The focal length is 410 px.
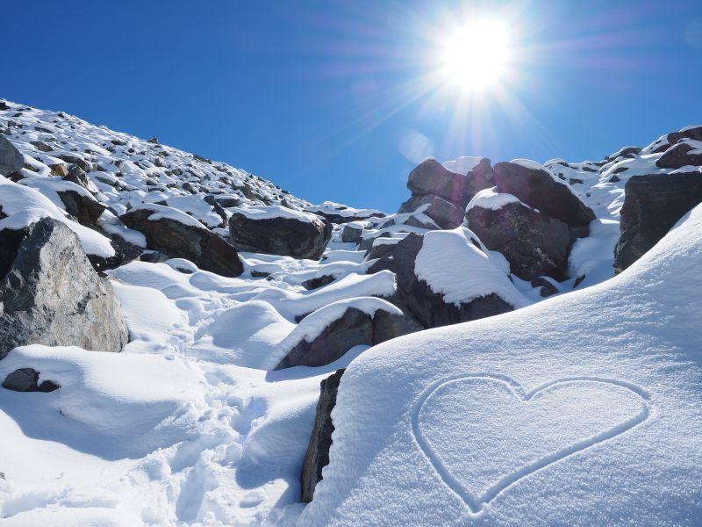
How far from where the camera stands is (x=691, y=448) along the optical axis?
6.63ft

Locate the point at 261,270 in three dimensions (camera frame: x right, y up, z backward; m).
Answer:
(-3.44, -0.25, -15.70)

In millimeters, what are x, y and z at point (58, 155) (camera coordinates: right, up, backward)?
(-22371, 8284, -31109)

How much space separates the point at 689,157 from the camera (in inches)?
1085

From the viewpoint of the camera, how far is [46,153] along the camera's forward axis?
30.3m

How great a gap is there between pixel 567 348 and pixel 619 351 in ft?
1.11

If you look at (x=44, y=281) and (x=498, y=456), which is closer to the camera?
(x=498, y=456)

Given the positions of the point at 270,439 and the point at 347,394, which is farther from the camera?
the point at 270,439

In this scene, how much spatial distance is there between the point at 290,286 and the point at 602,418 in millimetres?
12160

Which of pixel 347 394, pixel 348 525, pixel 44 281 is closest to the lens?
pixel 348 525

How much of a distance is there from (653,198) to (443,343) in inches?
289

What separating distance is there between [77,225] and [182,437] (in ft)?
29.0

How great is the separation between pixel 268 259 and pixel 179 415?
13.5 m

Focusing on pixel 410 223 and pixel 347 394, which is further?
pixel 410 223

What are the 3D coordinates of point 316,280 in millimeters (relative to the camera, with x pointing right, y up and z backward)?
(-1230, -607, -14445)

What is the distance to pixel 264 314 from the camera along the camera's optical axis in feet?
29.3

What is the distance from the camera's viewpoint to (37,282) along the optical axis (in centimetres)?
556

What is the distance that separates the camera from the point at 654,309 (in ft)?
10.1

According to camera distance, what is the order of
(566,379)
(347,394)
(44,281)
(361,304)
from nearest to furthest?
(566,379) → (347,394) → (44,281) → (361,304)

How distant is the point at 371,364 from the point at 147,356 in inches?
165

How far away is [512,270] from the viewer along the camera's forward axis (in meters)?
12.4

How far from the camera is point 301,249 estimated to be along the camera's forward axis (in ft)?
66.1

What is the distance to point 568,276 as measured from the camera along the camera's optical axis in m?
12.3
